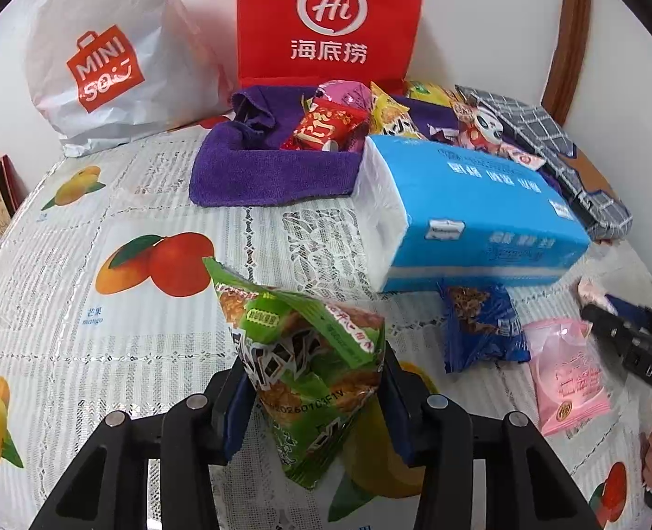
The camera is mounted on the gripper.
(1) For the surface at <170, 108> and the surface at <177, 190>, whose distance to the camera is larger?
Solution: surface at <170, 108>
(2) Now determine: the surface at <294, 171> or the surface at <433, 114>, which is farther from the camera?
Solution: surface at <433, 114>
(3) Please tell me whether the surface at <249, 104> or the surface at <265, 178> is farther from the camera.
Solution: surface at <249, 104>
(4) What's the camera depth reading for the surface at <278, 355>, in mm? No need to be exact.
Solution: 75
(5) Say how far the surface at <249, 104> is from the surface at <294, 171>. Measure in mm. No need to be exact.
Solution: 170
